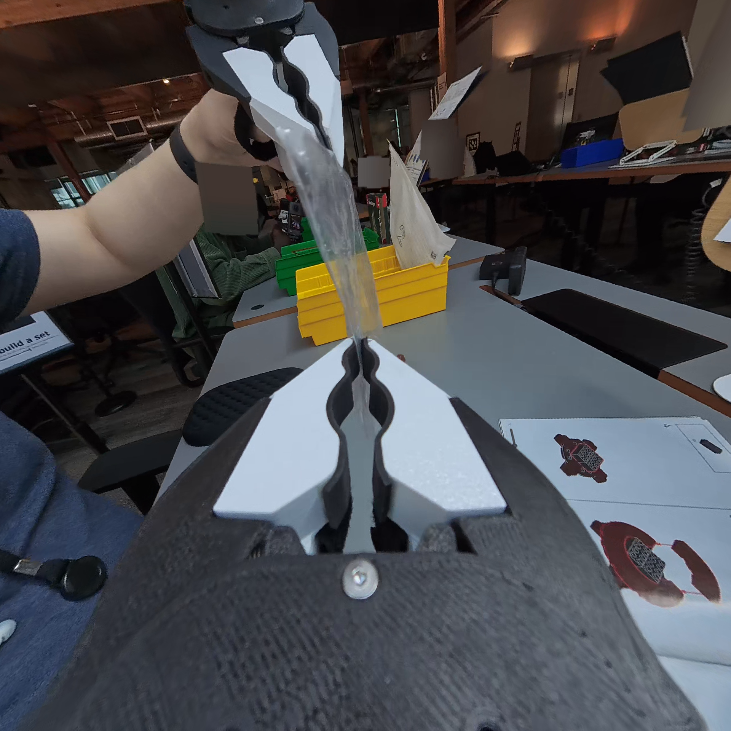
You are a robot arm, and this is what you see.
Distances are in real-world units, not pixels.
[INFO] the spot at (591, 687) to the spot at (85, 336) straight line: 306 centimeters
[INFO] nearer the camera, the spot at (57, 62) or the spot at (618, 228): the spot at (618, 228)
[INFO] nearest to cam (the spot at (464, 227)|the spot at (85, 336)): the spot at (85, 336)
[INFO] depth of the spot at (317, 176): 11 centimeters
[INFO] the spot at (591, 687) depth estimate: 4 centimeters
